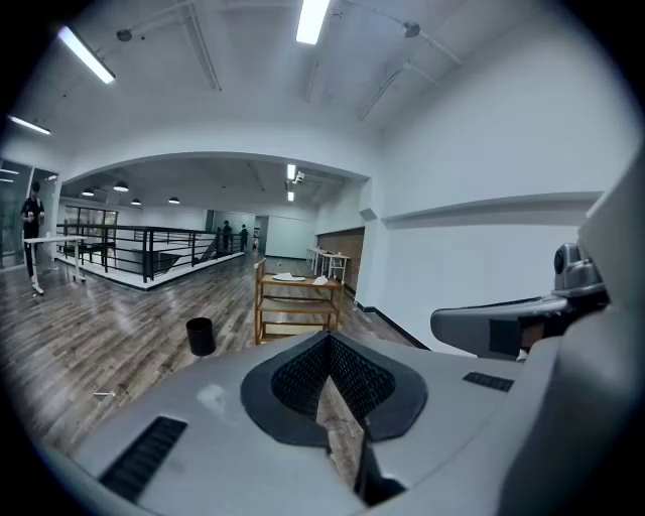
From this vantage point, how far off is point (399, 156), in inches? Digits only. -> 71
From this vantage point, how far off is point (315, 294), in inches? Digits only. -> 116
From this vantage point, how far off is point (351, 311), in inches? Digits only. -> 90
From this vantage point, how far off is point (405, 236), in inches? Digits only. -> 74
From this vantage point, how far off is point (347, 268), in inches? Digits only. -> 145
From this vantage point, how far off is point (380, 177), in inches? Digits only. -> 84
